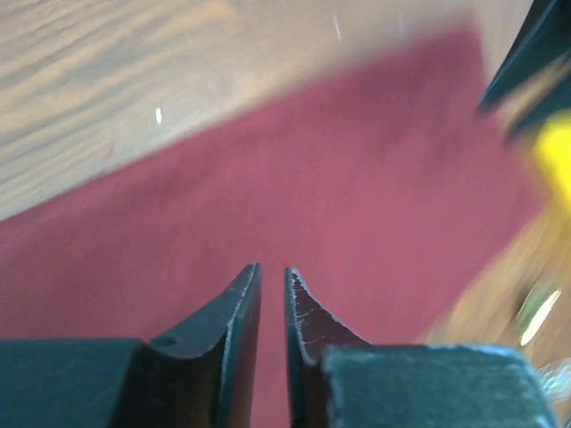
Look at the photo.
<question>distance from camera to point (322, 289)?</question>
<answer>27.7 centimeters</answer>
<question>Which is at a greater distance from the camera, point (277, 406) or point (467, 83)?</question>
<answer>Point (467, 83)</answer>
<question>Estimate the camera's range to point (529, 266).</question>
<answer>37.5 centimeters</answer>
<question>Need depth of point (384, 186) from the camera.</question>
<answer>31.3 centimeters</answer>
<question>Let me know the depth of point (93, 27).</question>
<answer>24.2 centimeters</answer>
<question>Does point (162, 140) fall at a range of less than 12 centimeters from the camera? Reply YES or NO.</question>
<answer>NO</answer>
